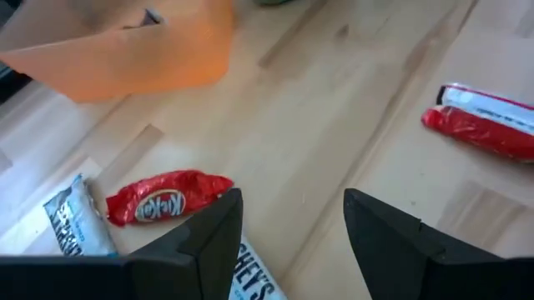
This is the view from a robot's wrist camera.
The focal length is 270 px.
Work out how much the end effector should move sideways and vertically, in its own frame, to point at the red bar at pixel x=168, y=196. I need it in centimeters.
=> Left by 7.8 centimeters, down by 3.4 centimeters
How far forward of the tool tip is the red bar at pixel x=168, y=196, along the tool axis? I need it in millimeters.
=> Approximately 63 millimeters
